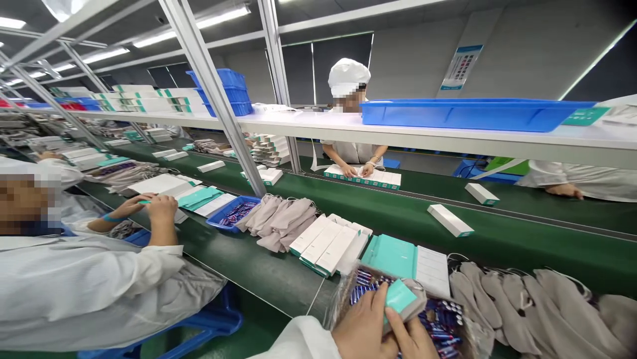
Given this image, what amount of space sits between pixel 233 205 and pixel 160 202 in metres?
0.25

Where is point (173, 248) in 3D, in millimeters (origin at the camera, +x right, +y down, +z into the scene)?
(-462, 293, 474)

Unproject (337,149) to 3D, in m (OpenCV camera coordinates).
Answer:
(0.100, -0.244, 1.070)

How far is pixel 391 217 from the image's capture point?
654 millimetres

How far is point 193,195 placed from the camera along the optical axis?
791 mm

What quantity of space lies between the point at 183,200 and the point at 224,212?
265 millimetres

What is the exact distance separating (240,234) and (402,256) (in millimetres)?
617

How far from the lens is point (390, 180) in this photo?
0.87 m

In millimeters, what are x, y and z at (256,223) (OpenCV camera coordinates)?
(-240, 219, 555)

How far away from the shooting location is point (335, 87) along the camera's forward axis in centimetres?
67.7

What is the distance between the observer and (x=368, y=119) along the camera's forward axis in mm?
380

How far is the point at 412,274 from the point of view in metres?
0.45

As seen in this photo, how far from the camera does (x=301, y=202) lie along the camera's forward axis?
571mm

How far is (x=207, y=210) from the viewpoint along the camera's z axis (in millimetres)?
711

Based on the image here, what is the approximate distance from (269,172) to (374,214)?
0.70 m

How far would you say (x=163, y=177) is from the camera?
0.92 m
